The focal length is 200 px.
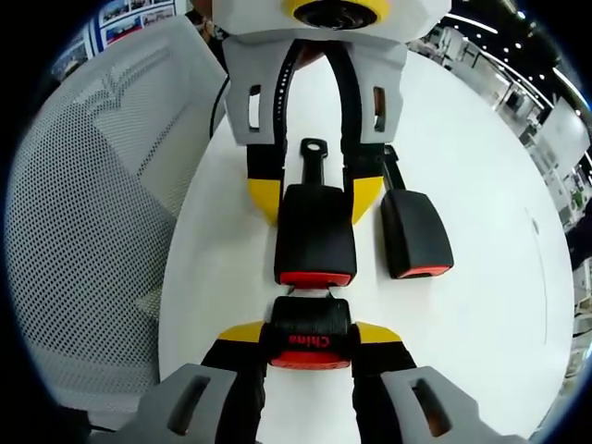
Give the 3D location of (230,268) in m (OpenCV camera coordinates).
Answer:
(-0.054, 0.030, 0.141)

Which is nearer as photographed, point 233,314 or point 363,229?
point 233,314

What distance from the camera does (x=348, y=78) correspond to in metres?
0.081

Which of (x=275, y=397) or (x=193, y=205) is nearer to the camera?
(x=275, y=397)

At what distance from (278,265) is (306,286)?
0.027m

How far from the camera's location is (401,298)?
13.6cm

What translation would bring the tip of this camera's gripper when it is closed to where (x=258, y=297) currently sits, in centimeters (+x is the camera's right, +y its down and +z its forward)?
(-3.5, -1.3, 0.8)

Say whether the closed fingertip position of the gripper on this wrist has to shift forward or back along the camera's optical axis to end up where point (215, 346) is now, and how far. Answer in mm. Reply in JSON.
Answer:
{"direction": "back", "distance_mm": 56}

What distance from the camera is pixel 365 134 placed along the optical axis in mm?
98

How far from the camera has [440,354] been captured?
4.44 inches

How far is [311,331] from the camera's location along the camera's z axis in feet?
0.319

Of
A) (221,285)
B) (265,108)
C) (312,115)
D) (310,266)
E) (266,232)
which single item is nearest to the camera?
(265,108)

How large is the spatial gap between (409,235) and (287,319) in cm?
10.1

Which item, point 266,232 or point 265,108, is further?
point 266,232

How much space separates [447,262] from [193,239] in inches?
8.05

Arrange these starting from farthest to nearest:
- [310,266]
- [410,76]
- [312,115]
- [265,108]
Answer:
[410,76], [312,115], [310,266], [265,108]

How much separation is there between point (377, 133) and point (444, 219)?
0.140 metres

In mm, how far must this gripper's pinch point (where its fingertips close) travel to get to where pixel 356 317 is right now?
36

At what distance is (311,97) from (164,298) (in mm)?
320

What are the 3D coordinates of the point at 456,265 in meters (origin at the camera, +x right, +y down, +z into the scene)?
(0.154, 0.036, 0.149)

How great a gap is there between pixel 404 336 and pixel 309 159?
0.179 metres

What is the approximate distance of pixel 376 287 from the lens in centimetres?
14.0

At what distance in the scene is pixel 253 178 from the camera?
0.116 m

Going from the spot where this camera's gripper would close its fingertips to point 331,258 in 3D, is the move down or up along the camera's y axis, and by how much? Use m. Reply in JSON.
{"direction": "up", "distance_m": 0.044}

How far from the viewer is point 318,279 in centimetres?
11.9

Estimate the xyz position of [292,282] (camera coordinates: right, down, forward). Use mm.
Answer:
(-6, 34, 124)

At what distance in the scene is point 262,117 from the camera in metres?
0.091
